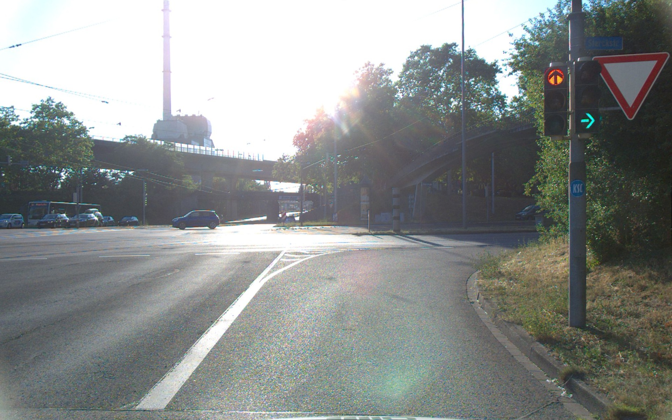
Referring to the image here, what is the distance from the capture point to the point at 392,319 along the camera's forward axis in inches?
312

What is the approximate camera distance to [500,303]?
839cm

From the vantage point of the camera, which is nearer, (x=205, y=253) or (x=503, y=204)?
(x=205, y=253)

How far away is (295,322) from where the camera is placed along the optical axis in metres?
7.59

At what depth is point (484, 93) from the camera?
248 feet

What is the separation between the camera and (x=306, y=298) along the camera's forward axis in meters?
9.50

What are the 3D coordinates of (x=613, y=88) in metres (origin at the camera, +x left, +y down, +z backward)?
(-3.23, -1.33, -6.71)

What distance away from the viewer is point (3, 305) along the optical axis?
29.6 feet

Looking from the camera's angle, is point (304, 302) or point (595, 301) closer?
point (595, 301)

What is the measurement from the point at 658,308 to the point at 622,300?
82 centimetres

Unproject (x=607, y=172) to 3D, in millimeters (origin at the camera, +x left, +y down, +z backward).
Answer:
(-4378, -541, -9309)

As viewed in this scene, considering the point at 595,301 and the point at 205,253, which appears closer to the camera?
the point at 595,301

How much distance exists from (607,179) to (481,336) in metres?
4.55

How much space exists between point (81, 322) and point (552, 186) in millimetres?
11194

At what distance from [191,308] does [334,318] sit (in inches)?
91.2

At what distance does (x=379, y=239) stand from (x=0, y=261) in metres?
15.5

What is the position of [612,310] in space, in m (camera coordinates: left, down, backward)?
(-3.62, 1.32, -7.56)

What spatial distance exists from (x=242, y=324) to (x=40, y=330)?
2.49m

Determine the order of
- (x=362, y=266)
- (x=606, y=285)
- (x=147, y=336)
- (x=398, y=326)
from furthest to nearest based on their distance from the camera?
1. (x=362, y=266)
2. (x=606, y=285)
3. (x=398, y=326)
4. (x=147, y=336)

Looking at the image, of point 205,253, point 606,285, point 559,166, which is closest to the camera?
point 606,285

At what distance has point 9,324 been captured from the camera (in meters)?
7.55

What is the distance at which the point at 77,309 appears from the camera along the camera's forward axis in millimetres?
8746

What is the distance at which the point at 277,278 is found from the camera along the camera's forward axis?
40.6 ft
